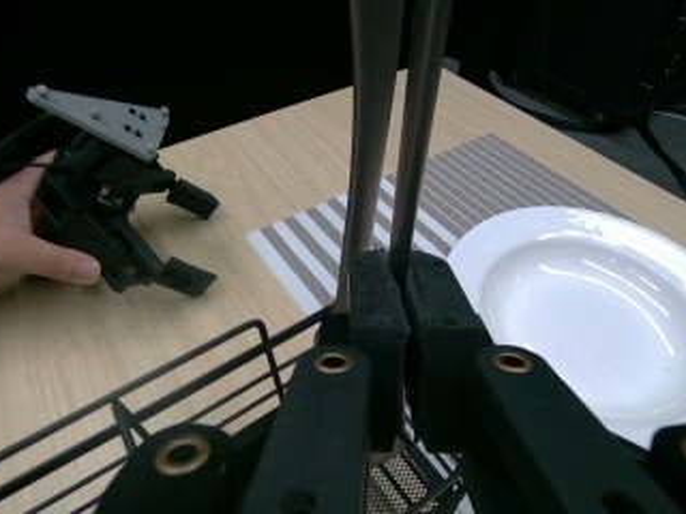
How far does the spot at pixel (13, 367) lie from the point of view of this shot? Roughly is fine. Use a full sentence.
In camera coordinates, the spot at pixel (13, 367) has a depth of 323 mm.
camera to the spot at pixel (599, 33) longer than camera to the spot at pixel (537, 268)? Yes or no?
yes
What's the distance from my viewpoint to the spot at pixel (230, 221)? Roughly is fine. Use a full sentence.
The depth of the spot at pixel (230, 221) is 424 mm.
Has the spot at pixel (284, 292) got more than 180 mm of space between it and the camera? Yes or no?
yes
